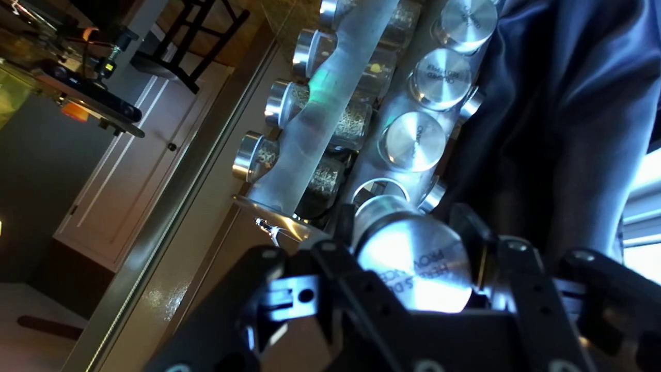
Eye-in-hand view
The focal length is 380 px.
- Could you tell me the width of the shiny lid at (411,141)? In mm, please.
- 46mm
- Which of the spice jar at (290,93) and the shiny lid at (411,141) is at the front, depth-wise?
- the shiny lid
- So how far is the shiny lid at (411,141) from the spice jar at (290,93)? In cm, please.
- 11.7cm
